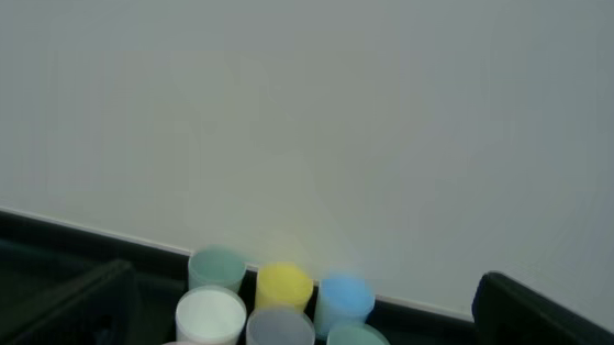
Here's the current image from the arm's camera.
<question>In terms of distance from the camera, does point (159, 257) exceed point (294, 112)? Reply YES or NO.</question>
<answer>YES.</answer>
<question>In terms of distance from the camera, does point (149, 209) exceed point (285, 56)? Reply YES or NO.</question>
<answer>YES.</answer>
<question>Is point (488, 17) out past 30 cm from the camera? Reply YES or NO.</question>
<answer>YES.</answer>
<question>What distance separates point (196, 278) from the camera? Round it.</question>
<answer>Approximately 47 cm.</answer>
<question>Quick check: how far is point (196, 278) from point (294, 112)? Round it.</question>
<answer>Approximately 26 cm.</answer>
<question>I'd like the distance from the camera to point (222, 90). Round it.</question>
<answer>Approximately 46 cm.</answer>
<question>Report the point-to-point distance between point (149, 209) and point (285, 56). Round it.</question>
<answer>Approximately 30 cm.</answer>
